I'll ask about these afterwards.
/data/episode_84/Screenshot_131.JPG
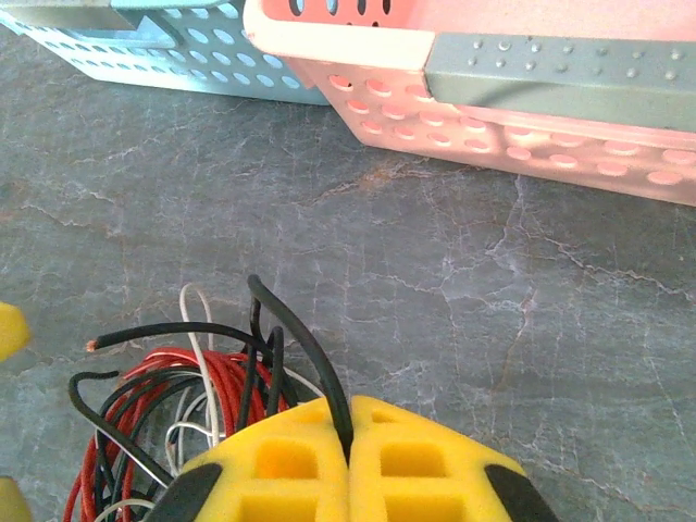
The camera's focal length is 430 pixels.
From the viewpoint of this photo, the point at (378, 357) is 17 cm away.
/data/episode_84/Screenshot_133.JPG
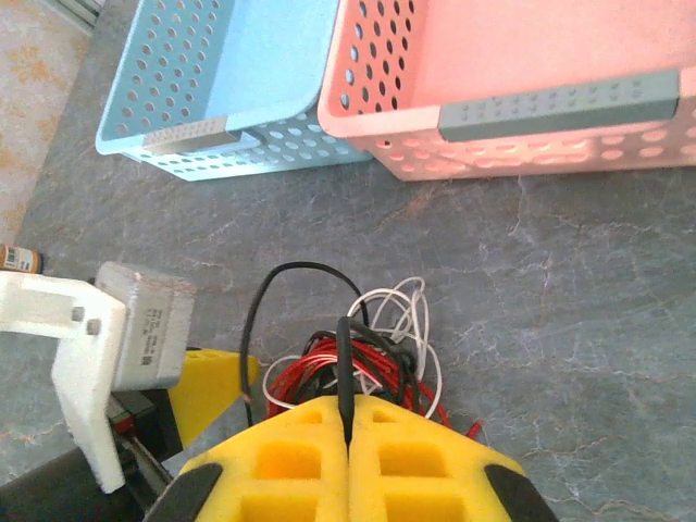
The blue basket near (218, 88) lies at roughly 40 cm from the camera.
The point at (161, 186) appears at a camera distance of 41 cm.
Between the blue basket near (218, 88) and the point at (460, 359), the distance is 33 cm.
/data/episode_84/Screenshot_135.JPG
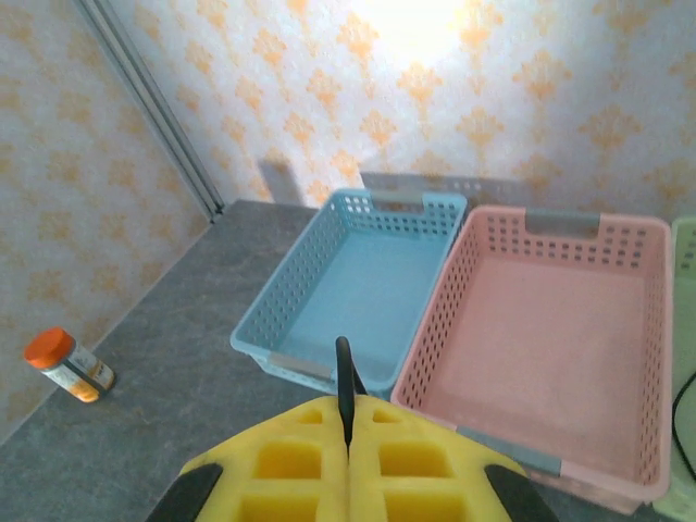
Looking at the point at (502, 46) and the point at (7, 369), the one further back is the point at (7, 369).
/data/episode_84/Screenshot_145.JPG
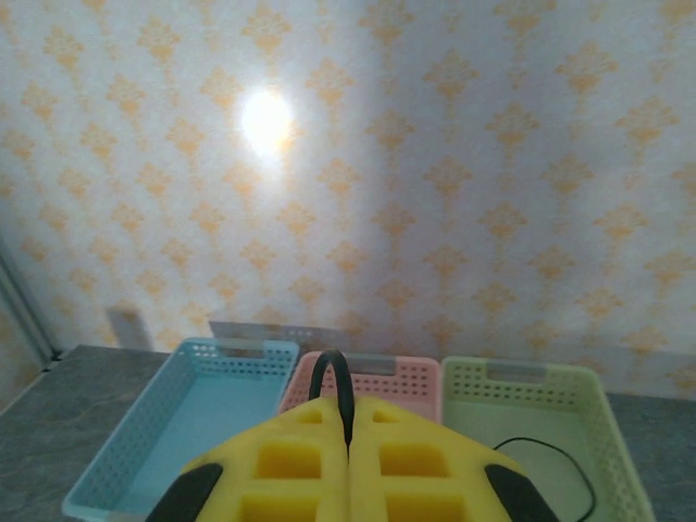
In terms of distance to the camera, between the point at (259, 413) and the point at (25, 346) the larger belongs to the point at (25, 346).
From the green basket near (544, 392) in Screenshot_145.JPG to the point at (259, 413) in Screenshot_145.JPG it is 43 cm.
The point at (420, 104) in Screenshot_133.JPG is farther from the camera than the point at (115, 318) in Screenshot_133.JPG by 14 cm.
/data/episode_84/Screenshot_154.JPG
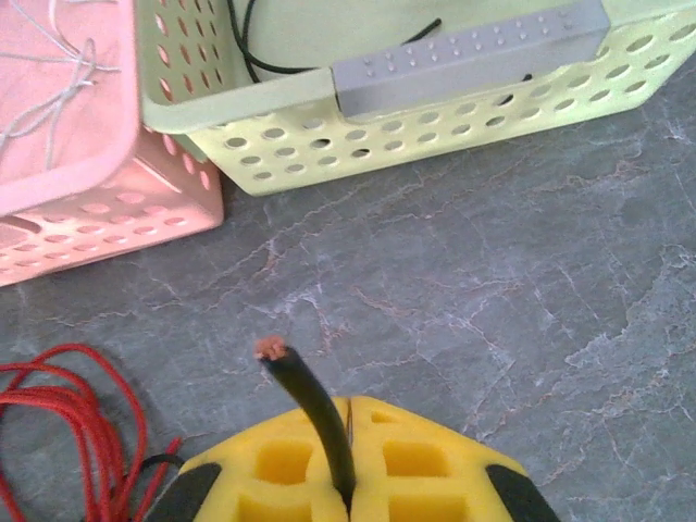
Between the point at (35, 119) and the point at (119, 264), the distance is 11 cm.
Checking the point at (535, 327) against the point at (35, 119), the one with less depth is the point at (535, 327).
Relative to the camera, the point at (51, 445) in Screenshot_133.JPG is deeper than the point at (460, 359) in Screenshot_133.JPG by 15 cm.
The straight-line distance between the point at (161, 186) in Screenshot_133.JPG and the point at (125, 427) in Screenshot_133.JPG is 29 cm.
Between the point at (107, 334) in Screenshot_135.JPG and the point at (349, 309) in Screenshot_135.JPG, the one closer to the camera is the point at (349, 309) in Screenshot_135.JPG.
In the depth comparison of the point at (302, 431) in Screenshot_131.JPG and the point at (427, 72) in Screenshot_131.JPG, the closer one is the point at (302, 431) in Screenshot_131.JPG.
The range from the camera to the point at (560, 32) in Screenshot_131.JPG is 18 cm.
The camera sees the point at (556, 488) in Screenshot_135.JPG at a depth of 37 cm.
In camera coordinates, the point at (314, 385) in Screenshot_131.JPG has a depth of 18 cm.
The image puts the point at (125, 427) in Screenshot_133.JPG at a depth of 17 cm.
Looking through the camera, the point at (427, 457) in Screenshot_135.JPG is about 7 cm away.
